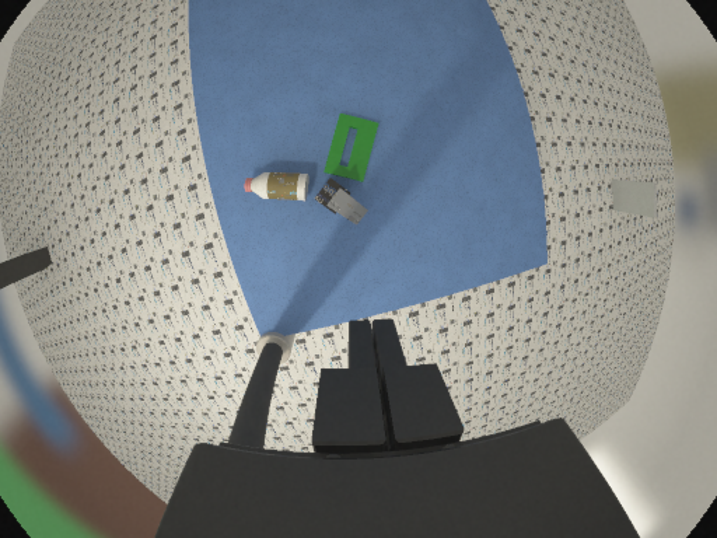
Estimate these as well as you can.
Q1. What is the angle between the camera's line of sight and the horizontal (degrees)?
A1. 73

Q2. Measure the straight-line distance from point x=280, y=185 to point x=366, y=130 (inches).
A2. 8.2

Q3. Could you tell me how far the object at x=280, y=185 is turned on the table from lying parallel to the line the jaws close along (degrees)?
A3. 7

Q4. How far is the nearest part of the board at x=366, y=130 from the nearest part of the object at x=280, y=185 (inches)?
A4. 1.3

